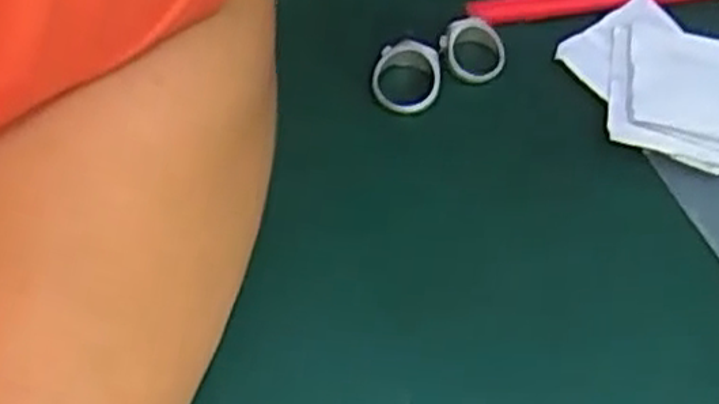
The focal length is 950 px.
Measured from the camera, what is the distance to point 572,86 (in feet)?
1.07

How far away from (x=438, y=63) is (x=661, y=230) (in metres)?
0.09

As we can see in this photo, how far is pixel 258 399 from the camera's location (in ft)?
0.89

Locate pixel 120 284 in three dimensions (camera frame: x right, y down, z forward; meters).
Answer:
(-0.056, 0.019, 0.223)

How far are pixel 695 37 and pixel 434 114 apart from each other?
10.0 cm

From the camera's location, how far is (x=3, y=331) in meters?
0.21

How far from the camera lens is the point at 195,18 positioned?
23.4 cm

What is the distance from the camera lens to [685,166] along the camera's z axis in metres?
0.31

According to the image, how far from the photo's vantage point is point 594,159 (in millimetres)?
312

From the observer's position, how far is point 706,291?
0.29 metres

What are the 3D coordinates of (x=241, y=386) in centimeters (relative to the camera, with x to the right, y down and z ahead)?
(-3.4, 5.3, 27.2)

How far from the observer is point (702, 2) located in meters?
0.36

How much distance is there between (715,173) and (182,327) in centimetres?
18.0

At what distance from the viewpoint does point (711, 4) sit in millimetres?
357

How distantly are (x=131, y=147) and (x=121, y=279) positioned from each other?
31 mm

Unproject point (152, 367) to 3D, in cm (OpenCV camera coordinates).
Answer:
(-4.9, 3.9, 22.6)
